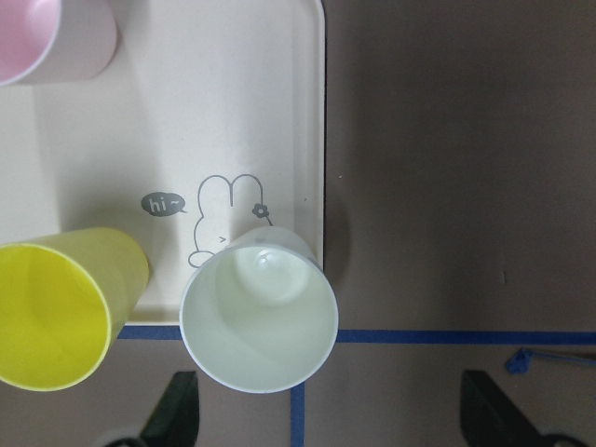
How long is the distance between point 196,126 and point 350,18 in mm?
113

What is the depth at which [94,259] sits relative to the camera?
0.218 meters

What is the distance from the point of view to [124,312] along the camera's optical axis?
231 mm

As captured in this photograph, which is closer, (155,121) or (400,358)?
(155,121)

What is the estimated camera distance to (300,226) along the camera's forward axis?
282 mm

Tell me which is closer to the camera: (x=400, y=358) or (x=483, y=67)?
(x=483, y=67)

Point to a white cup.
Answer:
(259, 321)

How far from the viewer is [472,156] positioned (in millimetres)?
274

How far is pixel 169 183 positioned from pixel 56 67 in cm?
9.4

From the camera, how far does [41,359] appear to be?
8.98 inches

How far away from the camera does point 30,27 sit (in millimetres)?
248

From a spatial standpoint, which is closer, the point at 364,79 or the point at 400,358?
the point at 364,79

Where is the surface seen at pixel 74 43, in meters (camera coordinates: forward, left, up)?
(0.203, 0.106, 0.086)

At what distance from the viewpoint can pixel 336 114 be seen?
10.59 inches

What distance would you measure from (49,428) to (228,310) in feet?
0.610

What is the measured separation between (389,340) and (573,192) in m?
0.154

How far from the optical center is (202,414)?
1.037 feet

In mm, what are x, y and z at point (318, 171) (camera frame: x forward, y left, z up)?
(273, -12, 34)
